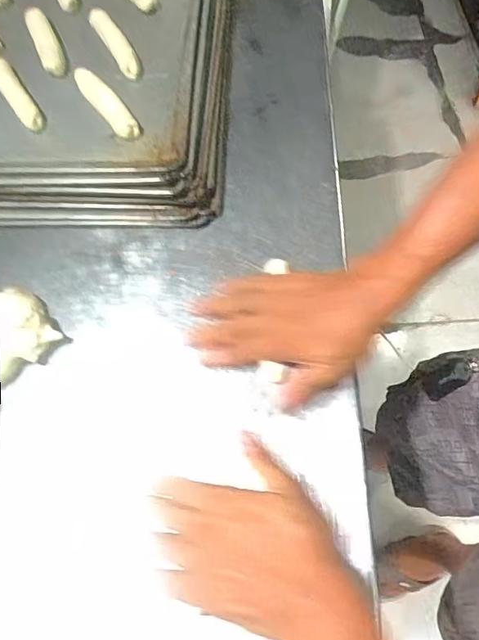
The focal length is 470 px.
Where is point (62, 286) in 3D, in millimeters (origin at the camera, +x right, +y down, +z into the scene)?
(-171, -32, 458)

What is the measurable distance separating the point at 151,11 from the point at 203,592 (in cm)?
56.0

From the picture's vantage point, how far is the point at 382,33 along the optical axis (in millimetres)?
1716

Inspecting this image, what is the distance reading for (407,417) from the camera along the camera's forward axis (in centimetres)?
71.6

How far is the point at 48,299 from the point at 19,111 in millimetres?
182

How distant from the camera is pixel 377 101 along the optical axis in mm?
1613

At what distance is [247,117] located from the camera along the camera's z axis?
528 millimetres

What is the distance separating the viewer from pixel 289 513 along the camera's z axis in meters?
0.331

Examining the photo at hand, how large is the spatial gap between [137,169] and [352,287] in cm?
22.0

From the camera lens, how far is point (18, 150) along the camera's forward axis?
462 millimetres

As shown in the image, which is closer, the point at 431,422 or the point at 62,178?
the point at 62,178

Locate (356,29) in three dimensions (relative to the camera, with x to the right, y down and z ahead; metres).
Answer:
(0.420, -1.040, 1.661)

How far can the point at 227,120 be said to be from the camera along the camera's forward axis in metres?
0.518

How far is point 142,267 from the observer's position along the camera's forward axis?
18.27 inches

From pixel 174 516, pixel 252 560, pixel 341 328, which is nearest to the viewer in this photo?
pixel 252 560

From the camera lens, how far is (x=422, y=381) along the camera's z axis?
668mm

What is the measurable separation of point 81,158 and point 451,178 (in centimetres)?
33.3

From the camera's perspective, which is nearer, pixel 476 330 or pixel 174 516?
pixel 174 516

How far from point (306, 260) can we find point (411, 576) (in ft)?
2.855

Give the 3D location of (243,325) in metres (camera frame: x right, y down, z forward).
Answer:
(0.004, 0.004, 0.414)

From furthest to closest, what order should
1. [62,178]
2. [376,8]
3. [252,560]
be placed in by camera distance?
[376,8]
[62,178]
[252,560]

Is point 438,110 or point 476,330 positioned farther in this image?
point 438,110

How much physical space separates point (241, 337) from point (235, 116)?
10.51 inches
